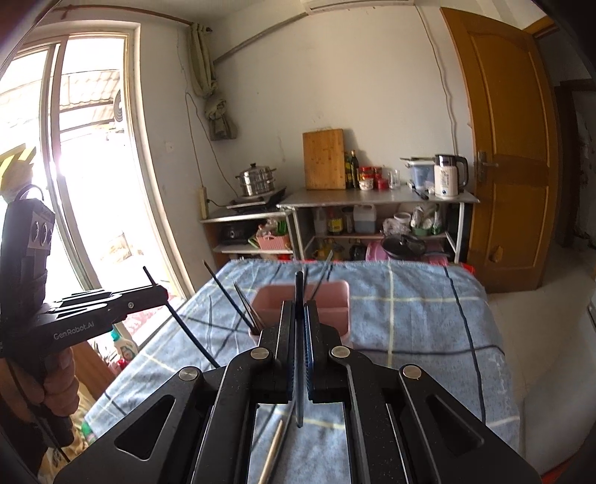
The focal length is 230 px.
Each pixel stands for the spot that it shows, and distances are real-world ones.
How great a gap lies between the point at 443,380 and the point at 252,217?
1.33 m

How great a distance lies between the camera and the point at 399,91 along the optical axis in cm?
118.3

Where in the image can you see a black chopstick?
(299,287)

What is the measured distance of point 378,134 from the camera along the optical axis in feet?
4.55

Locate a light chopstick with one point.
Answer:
(269, 459)

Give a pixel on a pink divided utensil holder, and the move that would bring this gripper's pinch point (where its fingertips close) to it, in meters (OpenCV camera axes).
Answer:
(335, 298), offset (0.061, 0.041, 0.229)

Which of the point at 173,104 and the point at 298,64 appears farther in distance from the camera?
the point at 298,64

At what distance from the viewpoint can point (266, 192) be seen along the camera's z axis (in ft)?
5.06

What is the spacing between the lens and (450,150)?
1229 mm

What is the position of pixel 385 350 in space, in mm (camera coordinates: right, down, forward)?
(159, 180, 359)

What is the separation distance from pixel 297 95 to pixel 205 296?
1.55m

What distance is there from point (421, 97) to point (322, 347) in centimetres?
173.9

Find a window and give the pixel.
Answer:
(75, 168)

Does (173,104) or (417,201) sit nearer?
(417,201)

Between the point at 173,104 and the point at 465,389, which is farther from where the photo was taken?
the point at 173,104

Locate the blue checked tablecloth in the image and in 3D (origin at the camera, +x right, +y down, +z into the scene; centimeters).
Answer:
(410, 309), at (24.3, 12.7, 43.7)

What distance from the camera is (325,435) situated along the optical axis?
0.790 ft

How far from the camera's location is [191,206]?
4.996 ft

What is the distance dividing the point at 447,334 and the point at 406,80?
1.61m

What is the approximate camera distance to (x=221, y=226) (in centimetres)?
175.7

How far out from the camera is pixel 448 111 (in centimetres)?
110.9

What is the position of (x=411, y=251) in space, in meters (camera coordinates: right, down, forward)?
(0.687, 0.009, 1.258)
